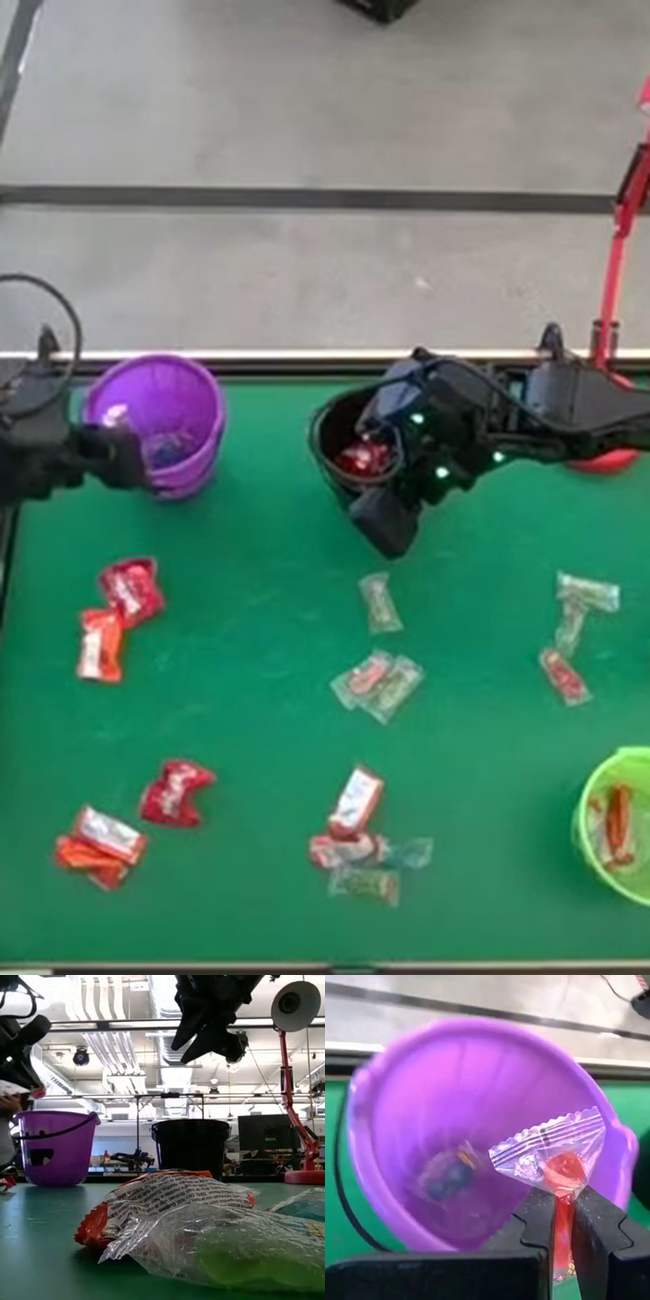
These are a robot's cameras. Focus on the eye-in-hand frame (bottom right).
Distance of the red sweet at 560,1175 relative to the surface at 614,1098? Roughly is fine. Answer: 37 centimetres
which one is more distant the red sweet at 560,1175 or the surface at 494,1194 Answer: the surface at 494,1194
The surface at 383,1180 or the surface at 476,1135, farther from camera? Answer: the surface at 476,1135
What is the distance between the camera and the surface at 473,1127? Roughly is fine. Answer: 29 centimetres
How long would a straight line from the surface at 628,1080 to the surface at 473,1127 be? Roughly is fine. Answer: 30 centimetres
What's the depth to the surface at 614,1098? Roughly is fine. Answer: 42 centimetres
